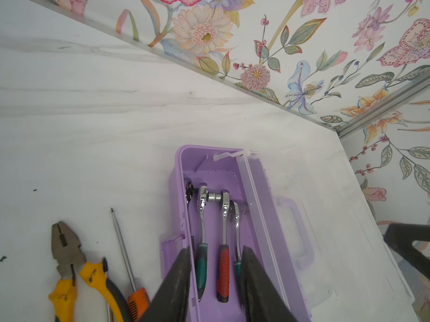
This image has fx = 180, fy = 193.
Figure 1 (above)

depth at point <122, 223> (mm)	249
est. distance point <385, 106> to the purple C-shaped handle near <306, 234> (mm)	562
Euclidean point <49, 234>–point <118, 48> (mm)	341
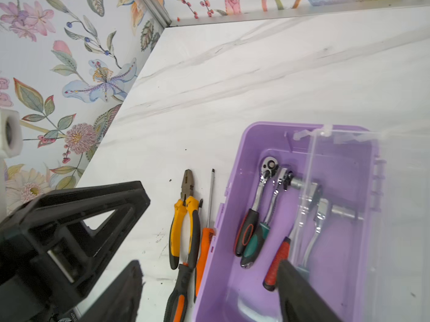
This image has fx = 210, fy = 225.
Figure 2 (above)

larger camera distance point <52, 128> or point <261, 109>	point <52, 128>
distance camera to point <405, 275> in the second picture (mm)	233
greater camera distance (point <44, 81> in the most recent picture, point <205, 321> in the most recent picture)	point <44, 81> in the most recent picture
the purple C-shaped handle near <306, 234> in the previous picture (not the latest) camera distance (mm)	387
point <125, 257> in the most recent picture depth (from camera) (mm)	413
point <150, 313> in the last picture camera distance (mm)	349
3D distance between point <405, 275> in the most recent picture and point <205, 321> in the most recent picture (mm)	229
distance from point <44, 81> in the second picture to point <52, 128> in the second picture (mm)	117
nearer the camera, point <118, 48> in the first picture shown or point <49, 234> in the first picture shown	point <49, 234> in the first picture shown
